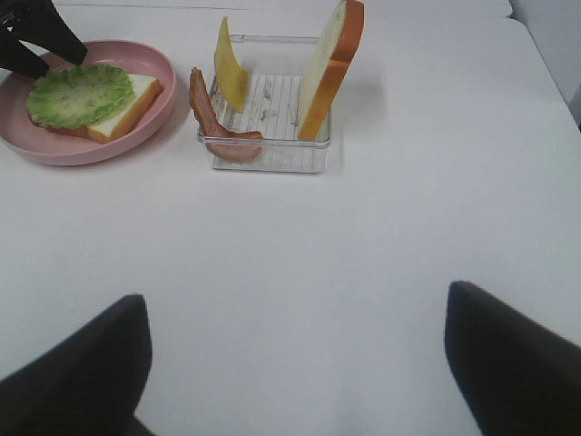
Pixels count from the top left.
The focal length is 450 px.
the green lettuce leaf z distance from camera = 514 mm.
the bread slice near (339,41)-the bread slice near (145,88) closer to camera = The bread slice near (339,41).
